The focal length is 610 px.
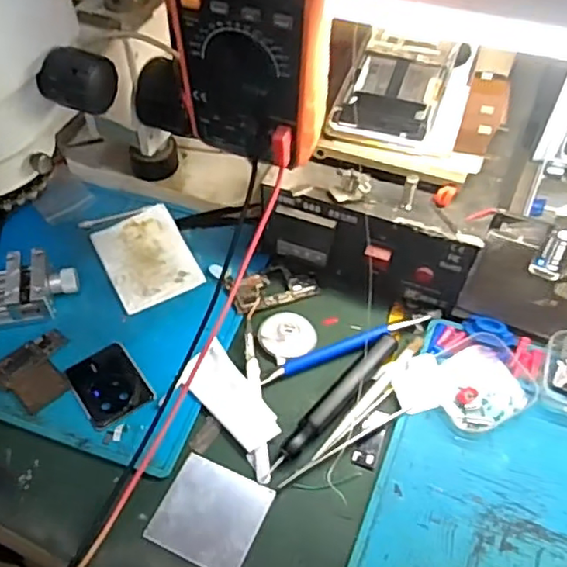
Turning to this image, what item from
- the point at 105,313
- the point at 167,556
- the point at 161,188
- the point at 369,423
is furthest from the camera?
the point at 161,188

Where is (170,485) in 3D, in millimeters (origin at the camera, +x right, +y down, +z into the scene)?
(-80, 142, 408)

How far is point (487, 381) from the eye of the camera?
0.456 m

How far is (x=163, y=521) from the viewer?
39.1 cm

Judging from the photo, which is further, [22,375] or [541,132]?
[541,132]

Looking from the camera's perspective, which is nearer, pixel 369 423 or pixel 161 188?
pixel 369 423

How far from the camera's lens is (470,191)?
1.529 ft

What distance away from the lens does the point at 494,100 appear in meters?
0.501

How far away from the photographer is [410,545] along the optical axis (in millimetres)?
387

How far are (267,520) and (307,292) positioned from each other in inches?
7.63

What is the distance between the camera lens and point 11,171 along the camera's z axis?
1.182ft

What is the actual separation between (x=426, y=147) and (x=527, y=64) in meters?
0.149

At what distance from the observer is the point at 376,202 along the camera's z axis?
463 mm

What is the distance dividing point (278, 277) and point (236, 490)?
0.622ft

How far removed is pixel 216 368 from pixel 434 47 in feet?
1.022

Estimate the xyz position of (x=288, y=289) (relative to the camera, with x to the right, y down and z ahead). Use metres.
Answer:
(0.002, 0.007, 0.517)

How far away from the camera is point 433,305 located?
49.7cm

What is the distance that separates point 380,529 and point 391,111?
296mm

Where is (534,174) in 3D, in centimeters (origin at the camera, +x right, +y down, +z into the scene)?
(22.3, -9.5, 60.2)

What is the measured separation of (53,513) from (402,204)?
1.072 feet

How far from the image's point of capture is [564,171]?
23.84 inches

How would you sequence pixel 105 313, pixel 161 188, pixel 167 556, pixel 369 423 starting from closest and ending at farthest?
pixel 167 556
pixel 369 423
pixel 105 313
pixel 161 188

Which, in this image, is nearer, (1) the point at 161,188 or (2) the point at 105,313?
(2) the point at 105,313
